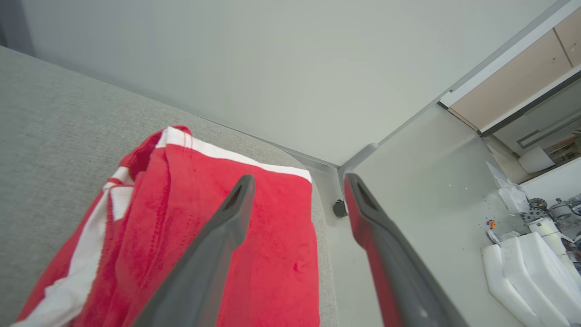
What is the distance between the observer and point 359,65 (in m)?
0.54

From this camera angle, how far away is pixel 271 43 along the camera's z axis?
19.29 inches

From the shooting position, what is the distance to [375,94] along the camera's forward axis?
0.61 metres

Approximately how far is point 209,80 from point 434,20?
20.54 inches

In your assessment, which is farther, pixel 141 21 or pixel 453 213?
pixel 453 213

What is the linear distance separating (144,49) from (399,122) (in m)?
0.70

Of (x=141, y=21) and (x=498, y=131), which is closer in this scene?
(x=141, y=21)

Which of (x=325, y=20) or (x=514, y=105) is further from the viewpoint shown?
(x=514, y=105)

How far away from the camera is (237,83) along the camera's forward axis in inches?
22.08

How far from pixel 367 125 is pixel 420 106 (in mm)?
153

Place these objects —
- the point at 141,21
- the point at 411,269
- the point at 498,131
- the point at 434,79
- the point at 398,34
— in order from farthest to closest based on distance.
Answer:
the point at 498,131, the point at 434,79, the point at 398,34, the point at 141,21, the point at 411,269

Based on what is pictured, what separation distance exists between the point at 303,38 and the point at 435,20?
28.4cm

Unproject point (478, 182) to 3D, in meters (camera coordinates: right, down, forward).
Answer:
(1.856, 0.200, 2.153)

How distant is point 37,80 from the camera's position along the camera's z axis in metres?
0.20

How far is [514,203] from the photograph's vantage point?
2258mm

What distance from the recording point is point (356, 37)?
0.49 m

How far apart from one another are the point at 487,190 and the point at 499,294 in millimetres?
1323

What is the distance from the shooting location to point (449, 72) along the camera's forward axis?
56.6 cm

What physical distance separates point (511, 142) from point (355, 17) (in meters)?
4.59

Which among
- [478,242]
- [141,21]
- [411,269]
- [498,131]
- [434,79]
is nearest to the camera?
[411,269]

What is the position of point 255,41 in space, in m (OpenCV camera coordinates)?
(-0.073, -0.262, 0.484)

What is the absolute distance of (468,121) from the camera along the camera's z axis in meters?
3.25

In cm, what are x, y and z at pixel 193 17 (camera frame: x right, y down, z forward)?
(-19.1, -28.8, 44.2)
